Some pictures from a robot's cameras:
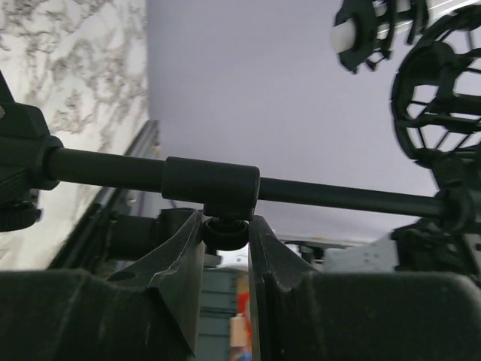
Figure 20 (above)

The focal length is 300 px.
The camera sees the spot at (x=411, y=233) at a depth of 365 mm.
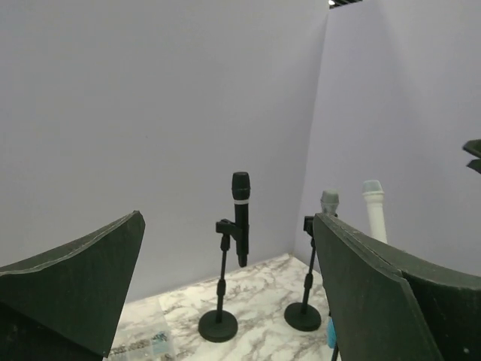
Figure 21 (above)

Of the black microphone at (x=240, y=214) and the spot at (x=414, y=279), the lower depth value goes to the spot at (x=414, y=279).
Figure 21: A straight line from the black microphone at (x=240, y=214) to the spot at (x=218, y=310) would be 297 mm long.
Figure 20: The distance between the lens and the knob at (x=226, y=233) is 130 mm.
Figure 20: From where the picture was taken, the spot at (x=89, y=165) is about 121 mm away.
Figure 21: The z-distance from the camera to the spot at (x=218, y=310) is 794 mm.
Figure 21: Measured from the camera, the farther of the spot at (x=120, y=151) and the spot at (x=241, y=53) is the spot at (x=241, y=53).
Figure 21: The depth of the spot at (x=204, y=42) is 797 mm.
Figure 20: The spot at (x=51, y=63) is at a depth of 234 mm.
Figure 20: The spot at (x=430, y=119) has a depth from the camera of 190 mm.
